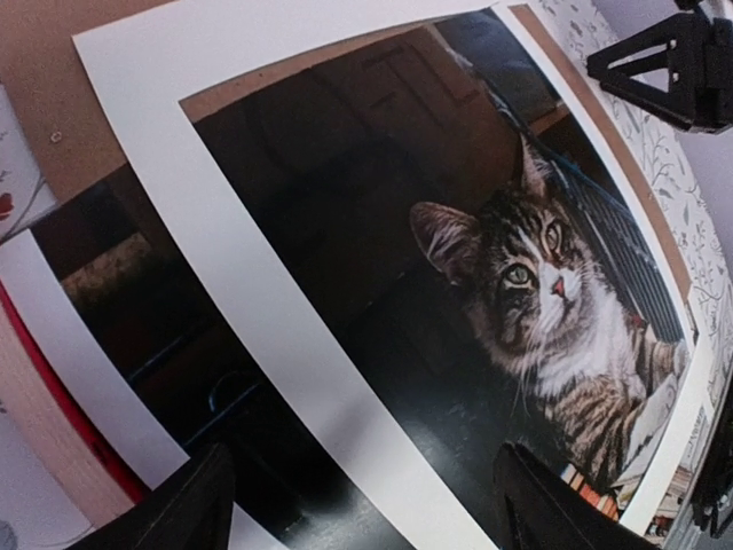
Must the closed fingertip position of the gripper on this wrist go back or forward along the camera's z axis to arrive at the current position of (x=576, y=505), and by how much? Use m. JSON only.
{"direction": "back", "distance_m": 0.035}

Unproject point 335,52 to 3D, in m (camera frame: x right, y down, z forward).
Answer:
(-0.012, -0.093, 0.149)

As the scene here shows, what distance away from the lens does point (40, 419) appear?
0.250 feet

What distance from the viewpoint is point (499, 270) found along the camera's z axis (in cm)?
16.0

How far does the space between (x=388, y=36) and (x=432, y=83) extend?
0.031 m

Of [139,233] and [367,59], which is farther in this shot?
[367,59]

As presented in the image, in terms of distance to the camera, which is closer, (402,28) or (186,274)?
(186,274)

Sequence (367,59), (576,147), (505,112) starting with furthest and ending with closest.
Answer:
(576,147), (505,112), (367,59)

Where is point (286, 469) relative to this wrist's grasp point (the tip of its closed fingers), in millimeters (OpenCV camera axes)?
(-25, 12, 18)

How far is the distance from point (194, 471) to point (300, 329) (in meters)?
0.057

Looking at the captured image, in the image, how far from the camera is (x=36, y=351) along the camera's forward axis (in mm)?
86

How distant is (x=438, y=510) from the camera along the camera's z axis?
0.129 metres

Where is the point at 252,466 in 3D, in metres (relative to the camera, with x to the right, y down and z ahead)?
(-0.034, 0.061, 0.108)

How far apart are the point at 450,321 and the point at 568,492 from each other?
0.085 meters

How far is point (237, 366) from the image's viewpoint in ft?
0.370

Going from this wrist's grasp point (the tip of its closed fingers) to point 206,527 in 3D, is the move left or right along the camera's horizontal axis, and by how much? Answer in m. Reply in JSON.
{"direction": "left", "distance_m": 0.039}

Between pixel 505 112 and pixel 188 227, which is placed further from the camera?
pixel 505 112

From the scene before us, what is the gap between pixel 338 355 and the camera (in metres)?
0.125

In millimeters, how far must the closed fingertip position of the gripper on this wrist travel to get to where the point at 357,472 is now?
32

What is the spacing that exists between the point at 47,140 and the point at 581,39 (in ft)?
1.202

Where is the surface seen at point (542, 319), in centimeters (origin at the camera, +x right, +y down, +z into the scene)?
(8.2, 2.3, 16.5)

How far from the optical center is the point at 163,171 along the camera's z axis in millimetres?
112

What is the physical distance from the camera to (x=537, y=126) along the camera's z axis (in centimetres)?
19.2

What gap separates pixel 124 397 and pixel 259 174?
8.4cm

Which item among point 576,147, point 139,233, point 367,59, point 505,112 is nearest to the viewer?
point 139,233

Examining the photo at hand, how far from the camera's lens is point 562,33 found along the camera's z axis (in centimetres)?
24.5

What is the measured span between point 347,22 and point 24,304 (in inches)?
6.77
